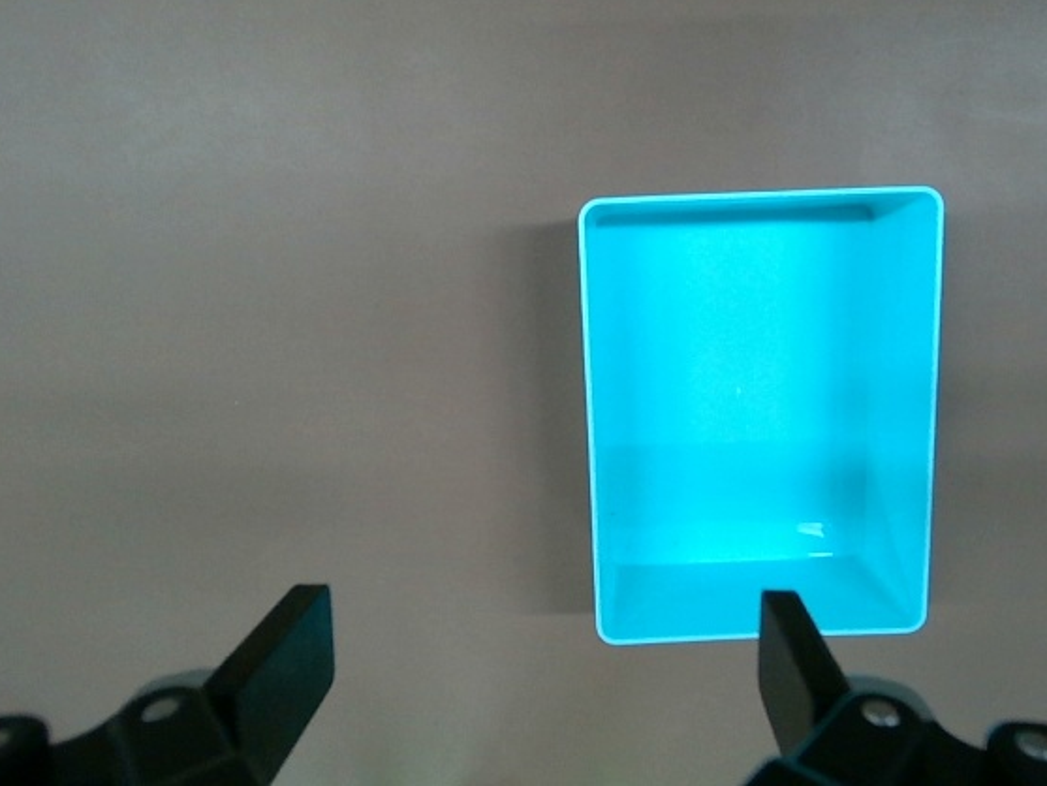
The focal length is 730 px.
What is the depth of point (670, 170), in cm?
56.8
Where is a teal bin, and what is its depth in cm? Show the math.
Position in the image: (760, 326)
Opposite edges: (590, 421), (935, 409)
Size in the image = sqrt((935 - 590)**2 + (421 - 409)**2) = 345 px
Actual size ~ 26.3 cm
Distance = focal length * actual size / size in the image = 730 * 26.3 / 345 = 55.6 cm
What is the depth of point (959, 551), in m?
0.623
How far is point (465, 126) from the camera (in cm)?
56.2
